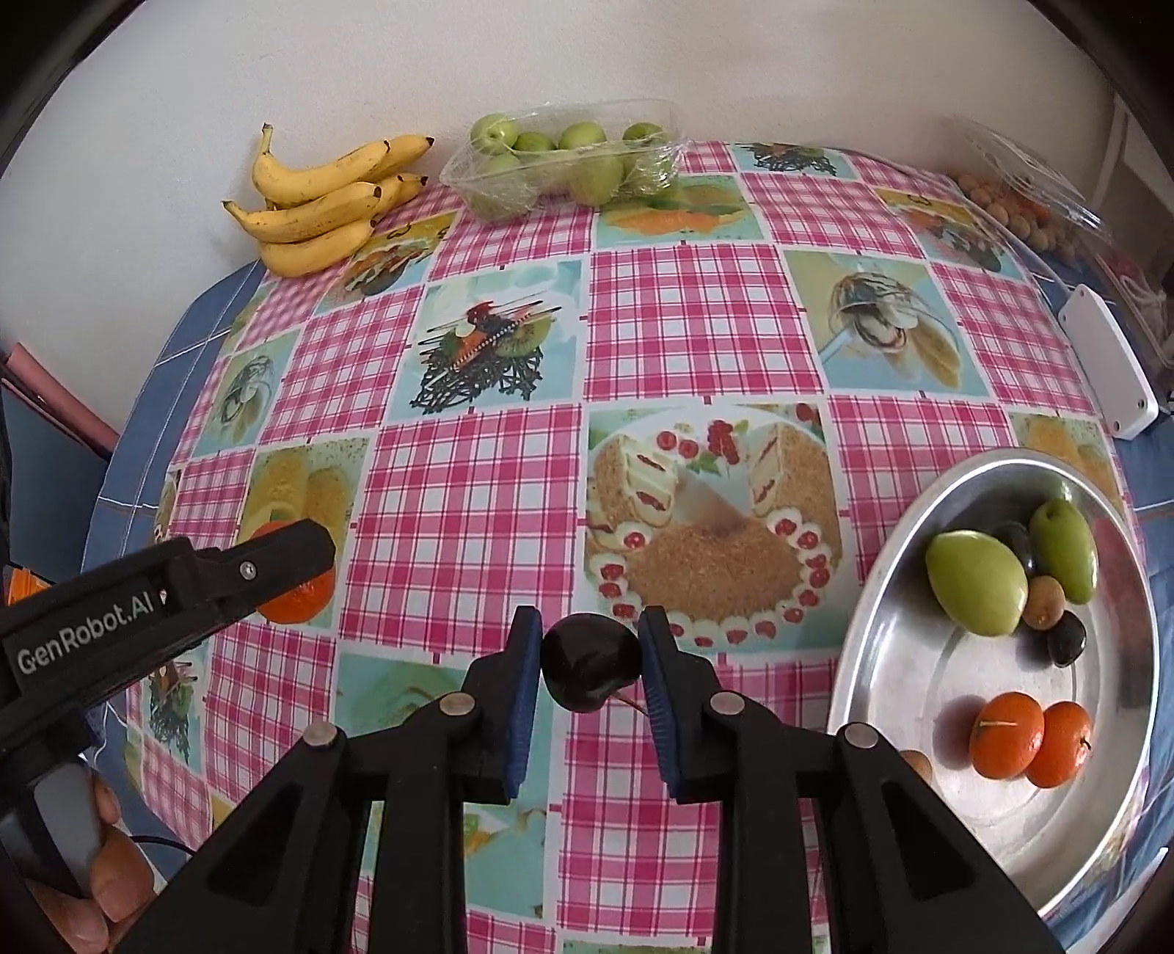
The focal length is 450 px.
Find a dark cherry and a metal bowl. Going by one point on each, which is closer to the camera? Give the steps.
Dark cherry: pixel (588, 650), depth: about 11.1 cm
Metal bowl: pixel (915, 677), depth: about 13.8 cm
Comparison: 11.1 < 13.8
Answer: dark cherry
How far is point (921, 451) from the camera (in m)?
0.17
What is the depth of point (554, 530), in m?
0.20
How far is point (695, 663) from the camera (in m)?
0.09
